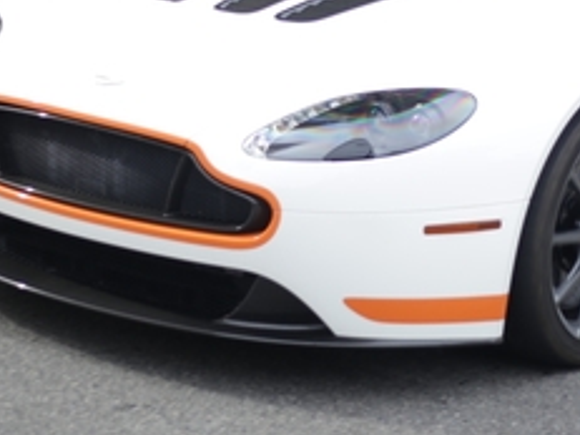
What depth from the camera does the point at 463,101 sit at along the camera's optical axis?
523 centimetres

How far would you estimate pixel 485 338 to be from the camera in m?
5.36

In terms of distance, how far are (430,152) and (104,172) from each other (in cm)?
81

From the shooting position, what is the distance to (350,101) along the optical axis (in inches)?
205

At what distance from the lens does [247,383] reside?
17.8 feet

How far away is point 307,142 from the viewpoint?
514cm

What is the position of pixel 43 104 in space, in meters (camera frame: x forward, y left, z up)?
(5.38, 0.61, 0.28)

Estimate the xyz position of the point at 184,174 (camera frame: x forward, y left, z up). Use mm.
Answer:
(5189, 253, 103)

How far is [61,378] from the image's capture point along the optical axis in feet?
17.7

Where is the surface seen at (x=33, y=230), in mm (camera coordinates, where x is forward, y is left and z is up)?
(5526, 651, -31)

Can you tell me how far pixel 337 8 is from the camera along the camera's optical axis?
558 centimetres

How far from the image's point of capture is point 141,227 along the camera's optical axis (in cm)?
522

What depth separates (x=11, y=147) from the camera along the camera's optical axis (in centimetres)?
551
